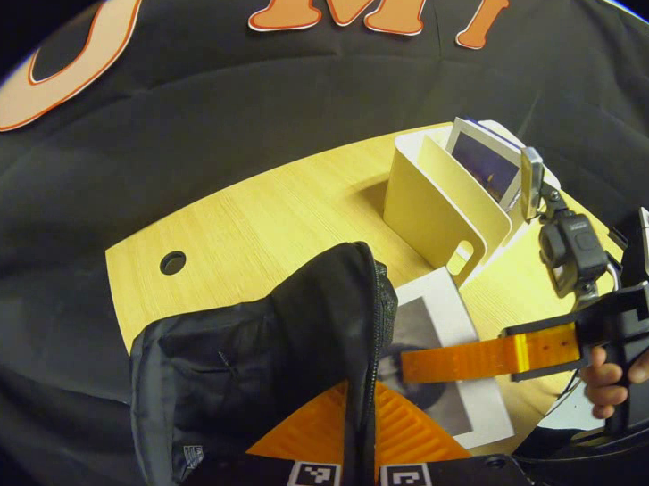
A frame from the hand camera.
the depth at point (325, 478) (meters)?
The camera is 0.052 m from point (325, 478).

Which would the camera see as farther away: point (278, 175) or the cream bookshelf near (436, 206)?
It's point (278, 175).

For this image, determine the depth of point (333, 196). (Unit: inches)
24.7 in or so.

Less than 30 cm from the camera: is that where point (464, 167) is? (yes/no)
no

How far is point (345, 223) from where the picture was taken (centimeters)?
Approximately 57.4 cm.

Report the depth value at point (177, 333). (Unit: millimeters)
Point (177, 333) sits about 327 mm away.

